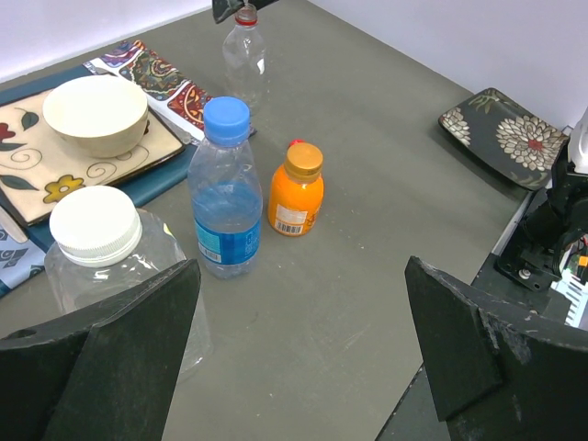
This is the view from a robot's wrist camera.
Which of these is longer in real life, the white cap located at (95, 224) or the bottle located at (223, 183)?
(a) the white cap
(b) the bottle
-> b
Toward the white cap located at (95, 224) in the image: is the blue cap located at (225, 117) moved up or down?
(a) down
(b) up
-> a
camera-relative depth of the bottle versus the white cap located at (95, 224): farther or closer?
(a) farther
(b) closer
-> a
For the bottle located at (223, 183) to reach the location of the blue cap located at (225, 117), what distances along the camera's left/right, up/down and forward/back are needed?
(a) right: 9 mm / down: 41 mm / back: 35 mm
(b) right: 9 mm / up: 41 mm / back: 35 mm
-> b
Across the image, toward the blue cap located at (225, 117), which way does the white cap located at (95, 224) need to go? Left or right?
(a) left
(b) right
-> b
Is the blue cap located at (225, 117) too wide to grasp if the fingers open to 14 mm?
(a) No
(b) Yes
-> b
